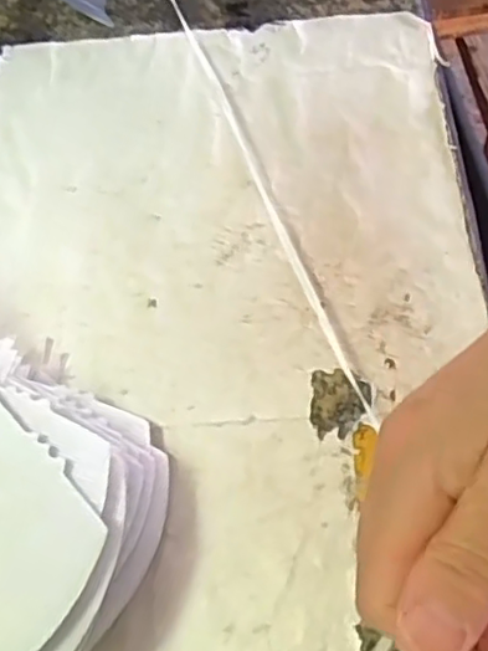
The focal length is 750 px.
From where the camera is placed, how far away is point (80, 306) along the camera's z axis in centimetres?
35.0

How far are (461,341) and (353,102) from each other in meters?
0.141

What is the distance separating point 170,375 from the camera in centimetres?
33.3

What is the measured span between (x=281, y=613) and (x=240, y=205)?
0.583 feet

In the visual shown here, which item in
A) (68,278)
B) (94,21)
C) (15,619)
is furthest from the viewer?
(94,21)

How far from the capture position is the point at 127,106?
0.397 metres

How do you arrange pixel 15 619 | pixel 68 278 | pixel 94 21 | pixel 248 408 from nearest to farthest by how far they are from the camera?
pixel 15 619 < pixel 248 408 < pixel 68 278 < pixel 94 21

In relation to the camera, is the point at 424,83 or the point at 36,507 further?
the point at 424,83

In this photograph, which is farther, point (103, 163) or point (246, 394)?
point (103, 163)

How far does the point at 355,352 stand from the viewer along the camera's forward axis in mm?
327

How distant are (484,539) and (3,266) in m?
0.250

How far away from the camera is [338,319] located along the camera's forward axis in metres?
0.334

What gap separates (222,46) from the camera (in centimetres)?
40.7

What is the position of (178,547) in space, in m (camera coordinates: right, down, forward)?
(-0.025, 0.084, 0.304)

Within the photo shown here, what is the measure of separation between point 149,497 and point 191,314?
8.3cm

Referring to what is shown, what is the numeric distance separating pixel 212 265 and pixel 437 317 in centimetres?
10.5

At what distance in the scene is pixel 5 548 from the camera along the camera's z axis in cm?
24.7

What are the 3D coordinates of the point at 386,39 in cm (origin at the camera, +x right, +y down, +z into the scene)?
(7.9, -15.8, 39.7)

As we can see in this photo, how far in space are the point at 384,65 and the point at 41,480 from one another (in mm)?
271

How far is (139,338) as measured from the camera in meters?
0.341

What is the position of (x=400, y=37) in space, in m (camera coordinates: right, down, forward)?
(0.086, -0.158, 0.397)

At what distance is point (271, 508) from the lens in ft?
1.003
